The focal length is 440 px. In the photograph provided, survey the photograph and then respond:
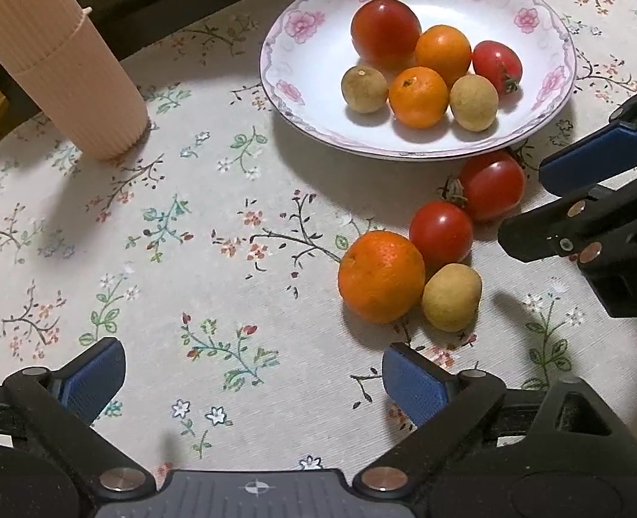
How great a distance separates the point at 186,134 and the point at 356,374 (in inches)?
7.32

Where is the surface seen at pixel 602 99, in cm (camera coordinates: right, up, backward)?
(17.5, 9.2, -21.4)

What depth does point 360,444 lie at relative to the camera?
0.168m

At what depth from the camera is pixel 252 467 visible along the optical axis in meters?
0.171

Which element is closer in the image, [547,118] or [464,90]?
[547,118]

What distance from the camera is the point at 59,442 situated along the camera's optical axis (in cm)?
6.3

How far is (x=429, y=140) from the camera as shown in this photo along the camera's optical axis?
0.217m

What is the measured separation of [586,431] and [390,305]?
0.339ft

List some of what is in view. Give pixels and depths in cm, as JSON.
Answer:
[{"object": "floral tablecloth", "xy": [151, 225], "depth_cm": 24.1}, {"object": "ribbed pink cylinder", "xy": [38, 47], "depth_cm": 18.4}, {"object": "loose orange", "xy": [382, 276], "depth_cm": 16.9}]

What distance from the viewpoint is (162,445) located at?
18.0cm

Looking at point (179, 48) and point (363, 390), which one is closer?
point (363, 390)

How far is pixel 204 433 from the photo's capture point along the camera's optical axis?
18.1 centimetres

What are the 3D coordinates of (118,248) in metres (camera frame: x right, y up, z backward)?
(-0.115, 0.006, -0.238)

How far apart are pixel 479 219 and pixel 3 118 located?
85.1 centimetres

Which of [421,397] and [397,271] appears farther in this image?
[397,271]

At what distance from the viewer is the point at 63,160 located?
0.289 meters

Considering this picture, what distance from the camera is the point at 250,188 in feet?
0.780

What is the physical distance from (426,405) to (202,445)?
0.357ft
